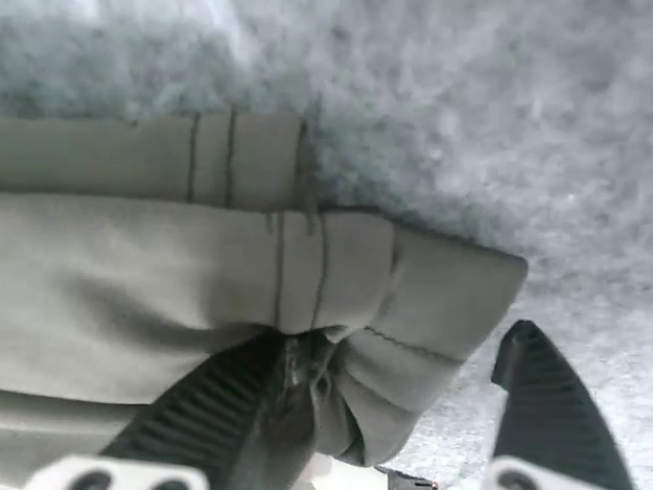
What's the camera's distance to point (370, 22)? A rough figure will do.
3 inches
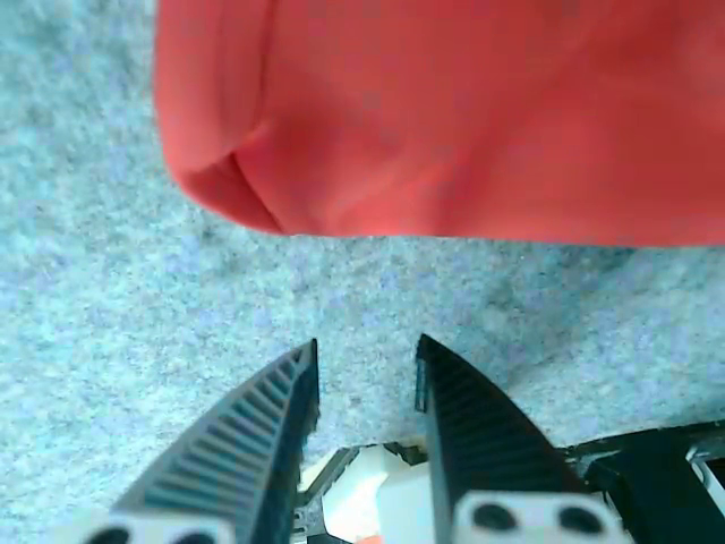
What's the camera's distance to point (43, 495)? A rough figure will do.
9 inches
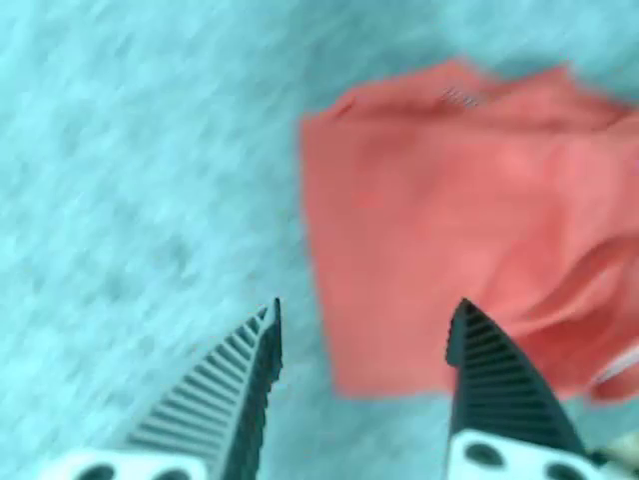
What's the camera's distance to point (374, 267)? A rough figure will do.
9 inches
